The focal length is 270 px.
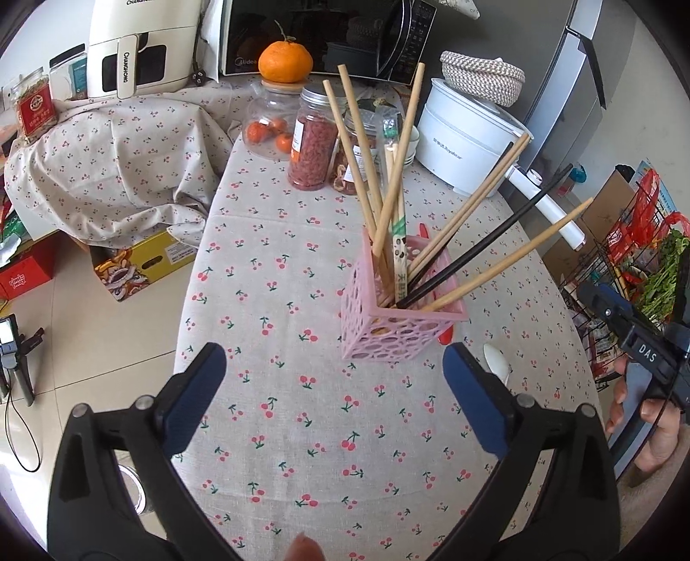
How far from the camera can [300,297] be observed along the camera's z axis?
26.9cm

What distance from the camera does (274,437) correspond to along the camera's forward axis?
0.18 m

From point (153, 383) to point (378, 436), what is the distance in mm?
484

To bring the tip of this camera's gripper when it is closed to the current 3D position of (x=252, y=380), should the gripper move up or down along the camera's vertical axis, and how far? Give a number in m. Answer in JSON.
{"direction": "down", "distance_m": 0.059}

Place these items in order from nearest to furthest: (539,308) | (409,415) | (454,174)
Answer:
(409,415), (539,308), (454,174)

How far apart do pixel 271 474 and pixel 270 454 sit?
0.02 metres

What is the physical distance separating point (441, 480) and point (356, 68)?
2.254 feet

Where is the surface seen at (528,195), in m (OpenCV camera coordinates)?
(0.373, -0.146, 0.392)

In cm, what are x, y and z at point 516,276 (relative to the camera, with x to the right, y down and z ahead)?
(30.6, 0.8, 36.6)

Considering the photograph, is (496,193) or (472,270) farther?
(496,193)

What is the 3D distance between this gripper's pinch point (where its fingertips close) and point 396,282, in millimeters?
93

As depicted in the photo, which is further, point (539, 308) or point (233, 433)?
point (539, 308)

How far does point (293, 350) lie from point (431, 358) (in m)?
0.14

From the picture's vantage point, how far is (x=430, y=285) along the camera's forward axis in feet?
0.64

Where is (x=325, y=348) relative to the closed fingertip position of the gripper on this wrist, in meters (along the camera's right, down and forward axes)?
(-0.007, 0.037, 0.110)

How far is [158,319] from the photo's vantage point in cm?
50.8

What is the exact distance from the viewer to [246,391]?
20.1 cm

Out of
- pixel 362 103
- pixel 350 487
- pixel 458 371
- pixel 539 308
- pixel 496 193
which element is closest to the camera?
pixel 458 371

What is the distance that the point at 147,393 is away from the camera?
16.14 inches

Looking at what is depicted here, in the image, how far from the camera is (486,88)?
323mm

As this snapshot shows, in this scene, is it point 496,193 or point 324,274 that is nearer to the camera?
point 324,274

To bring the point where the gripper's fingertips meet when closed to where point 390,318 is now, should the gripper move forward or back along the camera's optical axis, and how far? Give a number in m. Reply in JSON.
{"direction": "forward", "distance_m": 0.046}

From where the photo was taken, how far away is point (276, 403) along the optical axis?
0.20 metres

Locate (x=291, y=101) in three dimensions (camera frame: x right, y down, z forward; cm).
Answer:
(-6.3, -25.8, 33.9)

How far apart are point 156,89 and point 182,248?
1.204 feet

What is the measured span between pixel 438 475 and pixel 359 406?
107 mm

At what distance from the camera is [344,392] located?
219mm
